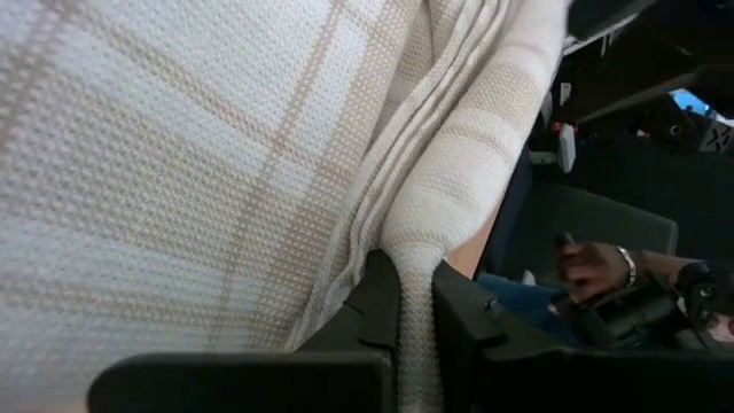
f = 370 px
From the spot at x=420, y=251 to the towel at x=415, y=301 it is 13 mm.
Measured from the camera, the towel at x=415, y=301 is 82 mm away.
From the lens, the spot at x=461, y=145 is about 107 mm away.
